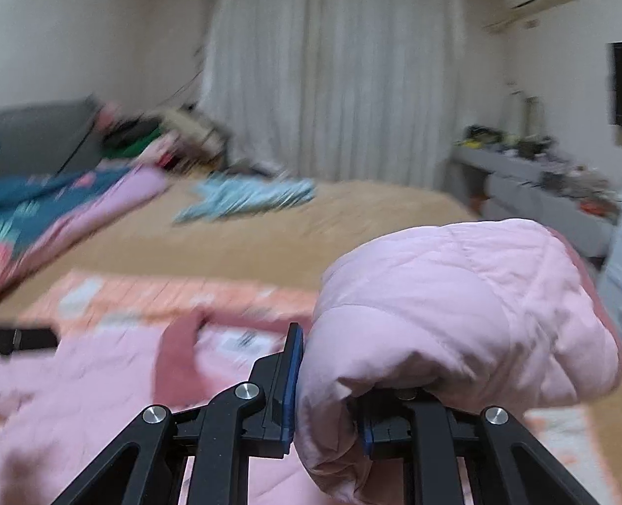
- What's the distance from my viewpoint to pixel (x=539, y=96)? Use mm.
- Somewhere near 1600 mm.
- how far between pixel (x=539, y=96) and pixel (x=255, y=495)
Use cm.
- Roughly 268.0 cm.
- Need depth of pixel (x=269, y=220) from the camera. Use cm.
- I'd say 96.5 cm.
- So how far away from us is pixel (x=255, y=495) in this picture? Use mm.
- Its depth is about 200 mm.
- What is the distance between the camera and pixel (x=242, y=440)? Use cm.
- Approximately 6.1 cm.
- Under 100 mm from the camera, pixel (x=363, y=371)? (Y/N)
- Y.
